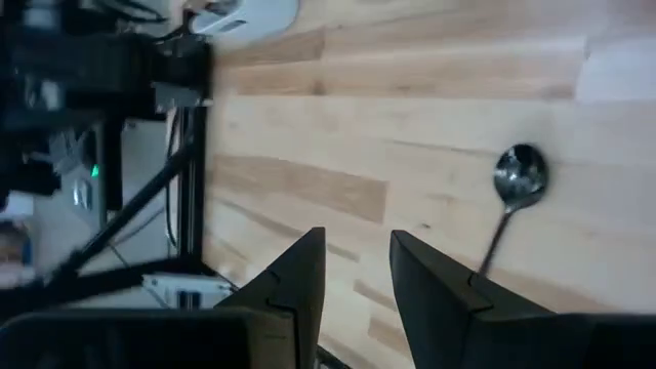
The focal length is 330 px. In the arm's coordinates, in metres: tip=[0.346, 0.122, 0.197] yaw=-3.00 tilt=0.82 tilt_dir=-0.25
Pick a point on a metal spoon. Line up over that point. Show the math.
Metal spoon: at (520, 170)
Spot straight below the gripper: (528, 196)
Gap right in the picture ≈ -0.004 m
Gap up in the picture ≈ 0.019 m
Picture right, in the arm's axes = (cos(yaw), sin(yaw)) = (cos(-3.00), sin(-3.00)) = (-0.990, -0.141)
Picture up, in the arm's axes = (-sin(yaw), cos(yaw)) = (0.141, -0.990)
Move = gap right × picture right + gap up × picture up = -0.004 × (-0.990, -0.141) + 0.019 × (0.141, -0.990) = (0.007, -0.018) m
New position = tip + move = (0.346, 0.122) + (0.007, -0.018) = (0.353, 0.104) m
Length of the move = √(0.007² + (-0.018)²) = 0.019 m
Already lined up (within 0.02 m)? 0.019 < 0.02, so yes
